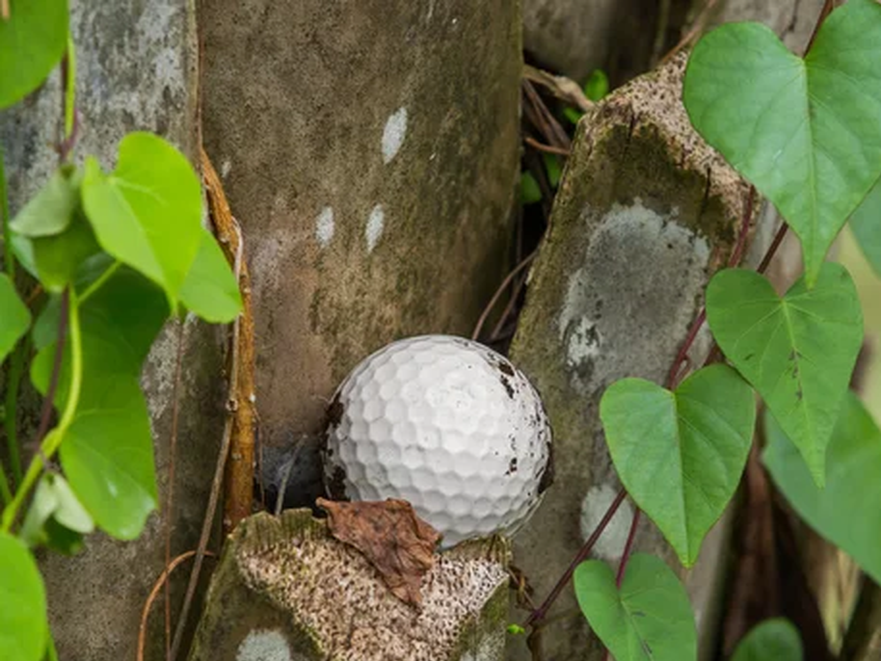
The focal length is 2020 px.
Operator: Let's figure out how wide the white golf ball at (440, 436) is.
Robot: 4 cm.
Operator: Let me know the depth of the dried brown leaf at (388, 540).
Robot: 35 cm.
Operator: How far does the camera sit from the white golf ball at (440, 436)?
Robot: 36 cm.
